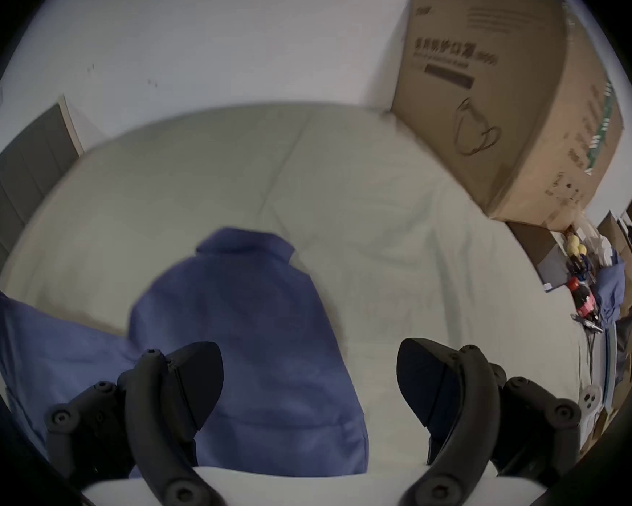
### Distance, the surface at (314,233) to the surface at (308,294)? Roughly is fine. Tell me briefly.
Close to 0.08 meters.

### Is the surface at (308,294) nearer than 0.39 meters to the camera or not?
Yes.

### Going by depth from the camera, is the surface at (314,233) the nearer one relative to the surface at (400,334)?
No.

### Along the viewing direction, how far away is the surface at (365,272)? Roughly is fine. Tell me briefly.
Estimated at 0.20 meters.

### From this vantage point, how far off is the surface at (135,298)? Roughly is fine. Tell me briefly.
Roughly 0.16 meters from the viewpoint.

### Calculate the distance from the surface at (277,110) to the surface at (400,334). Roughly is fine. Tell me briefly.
It comes to 0.59 meters.

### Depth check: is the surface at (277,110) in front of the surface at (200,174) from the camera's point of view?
No.

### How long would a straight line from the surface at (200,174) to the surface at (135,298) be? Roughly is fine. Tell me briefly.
roughly 0.21 meters

